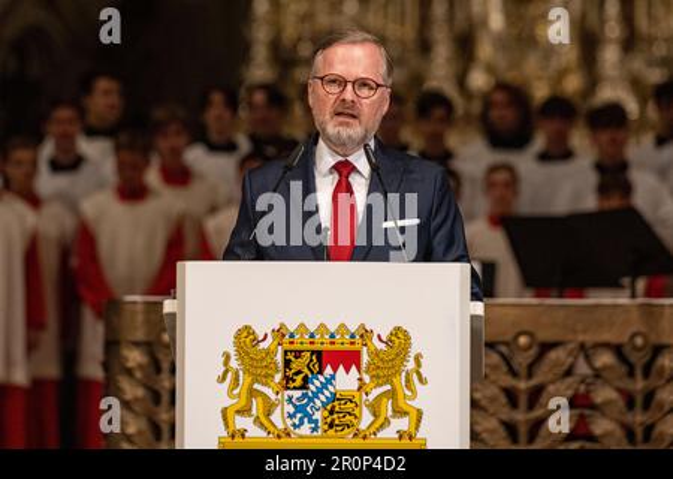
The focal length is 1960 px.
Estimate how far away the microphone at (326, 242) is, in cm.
553.1
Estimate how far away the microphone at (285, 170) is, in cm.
555.5
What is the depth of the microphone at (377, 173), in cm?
553.9
